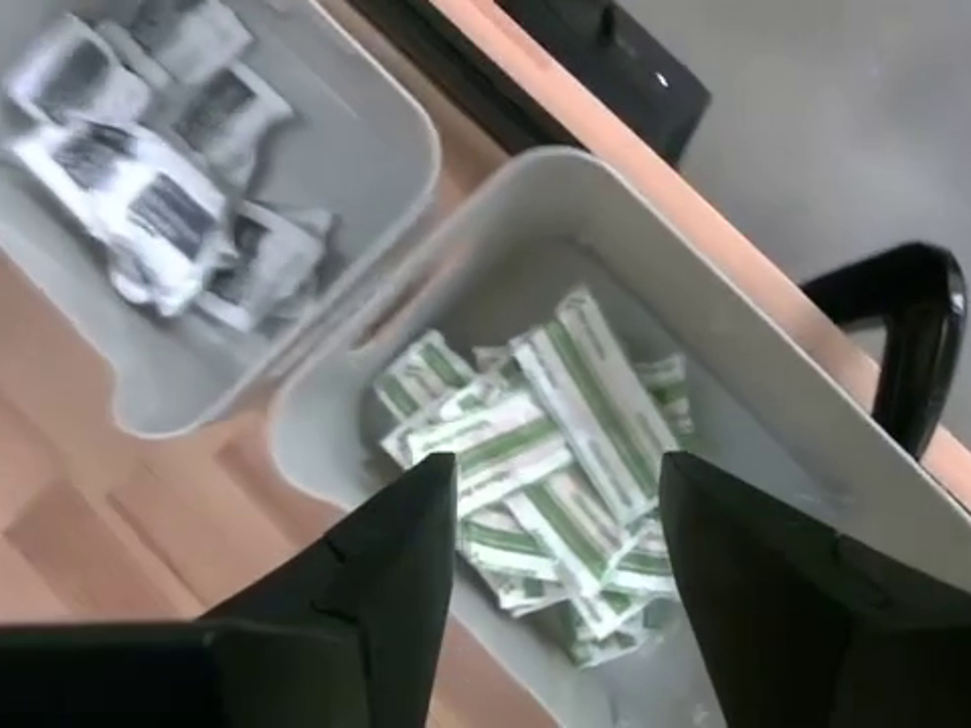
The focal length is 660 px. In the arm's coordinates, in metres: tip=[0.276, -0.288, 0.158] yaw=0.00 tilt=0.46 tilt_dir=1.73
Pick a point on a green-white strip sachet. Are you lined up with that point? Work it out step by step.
Green-white strip sachet: pixel (504, 441)
Spot straight below the gripper: (563, 446)
Gap right in the picture ≈ -0.021 m
Gap up in the picture ≈ 0.002 m
Picture right, in the arm's axes = (cos(yaw), sin(yaw)) = (cos(0.00), sin(0.00)) = (1.000, 0.000)
Picture up, in the arm's axes = (-sin(yaw), cos(yaw)) = (0.000, 1.000)
Move = gap right × picture right + gap up × picture up = -0.021 × (1.000, 0.000) + 0.002 × (0.000, 1.000) = (-0.021, 0.002) m
Target = tip + move = (0.276, -0.288) + (-0.021, 0.002) = (0.255, -0.286) m
Distance to move = √((-0.021)² + 0.002²) = 0.021 m
Lined up (within 0.02 m)? 0.021 ≥ 0.02, so no
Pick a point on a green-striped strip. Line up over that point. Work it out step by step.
Green-striped strip: pixel (607, 415)
Spot straight below the gripper: (563, 446)
Gap right in the picture ≈ 0.015 m
Gap up in the picture ≈ 0.011 m
Picture right, in the arm's axes = (cos(yaw), sin(yaw)) = (cos(0.00), sin(0.00)) = (1.000, 0.000)
Picture up, in the arm's axes = (-sin(yaw), cos(yaw)) = (0.000, 1.000)
Move = gap right × picture right + gap up × picture up = 0.015 × (1.000, 0.000) + 0.011 × (0.000, 1.000) = (0.015, 0.011) m
Target = tip + move = (0.276, -0.288) + (0.015, 0.011) = (0.291, -0.277) m
Distance to move = √(0.015² + 0.011²) = 0.019 m
Already lined up (within 0.02 m)? 0.019 < 0.02, so yes
